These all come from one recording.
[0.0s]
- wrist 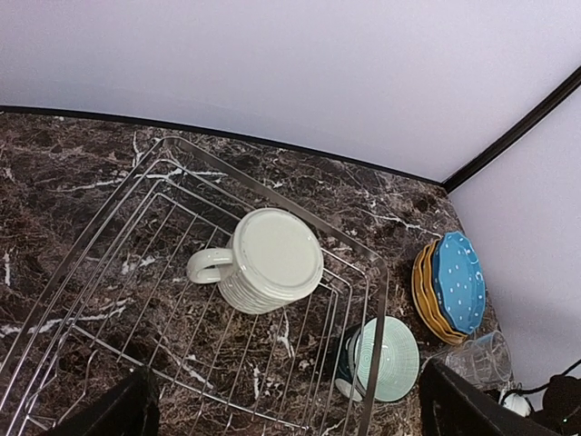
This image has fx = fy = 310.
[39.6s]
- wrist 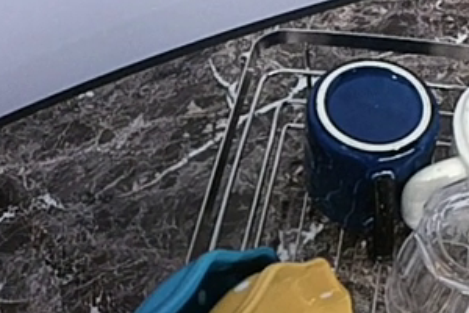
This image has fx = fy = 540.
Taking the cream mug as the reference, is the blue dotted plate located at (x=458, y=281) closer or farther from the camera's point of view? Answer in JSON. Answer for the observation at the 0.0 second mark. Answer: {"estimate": "farther"}
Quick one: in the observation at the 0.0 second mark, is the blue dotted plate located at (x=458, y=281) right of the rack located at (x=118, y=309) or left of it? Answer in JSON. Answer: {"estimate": "right"}
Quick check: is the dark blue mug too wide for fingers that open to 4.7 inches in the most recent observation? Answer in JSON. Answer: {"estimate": false}
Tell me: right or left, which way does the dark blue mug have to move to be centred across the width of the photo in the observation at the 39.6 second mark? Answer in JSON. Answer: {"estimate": "left"}
